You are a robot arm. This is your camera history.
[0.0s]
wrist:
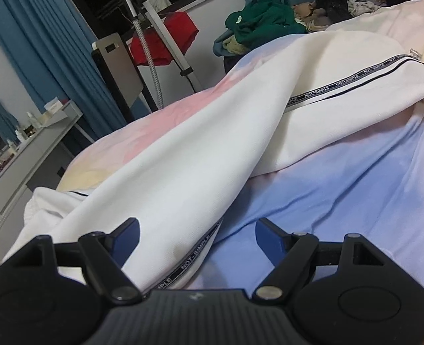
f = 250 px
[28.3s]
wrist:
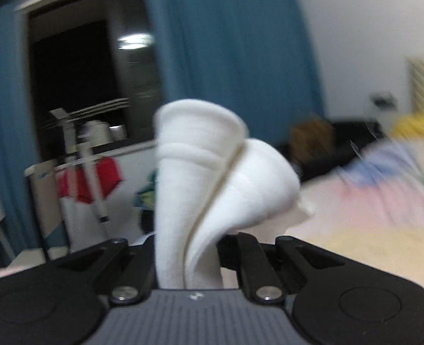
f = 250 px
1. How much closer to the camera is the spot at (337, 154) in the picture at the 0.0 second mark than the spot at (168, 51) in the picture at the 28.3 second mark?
1.37 m
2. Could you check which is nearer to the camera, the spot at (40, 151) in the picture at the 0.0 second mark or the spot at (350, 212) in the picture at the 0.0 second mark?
the spot at (350, 212) in the picture at the 0.0 second mark
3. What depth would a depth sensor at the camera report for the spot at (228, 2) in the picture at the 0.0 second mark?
about 1.41 m
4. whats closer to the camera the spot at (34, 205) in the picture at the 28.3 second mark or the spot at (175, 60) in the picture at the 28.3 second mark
the spot at (34, 205) in the picture at the 28.3 second mark
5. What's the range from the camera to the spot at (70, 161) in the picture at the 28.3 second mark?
about 1.20 m
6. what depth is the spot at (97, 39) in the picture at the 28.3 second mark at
about 1.83 m
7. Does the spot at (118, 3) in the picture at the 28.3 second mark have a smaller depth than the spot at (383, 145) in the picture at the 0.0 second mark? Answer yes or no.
no
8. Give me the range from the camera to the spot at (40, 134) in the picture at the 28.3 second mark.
about 1.77 m
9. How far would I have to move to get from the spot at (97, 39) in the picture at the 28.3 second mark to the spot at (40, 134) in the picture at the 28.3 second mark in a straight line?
about 1.01 m
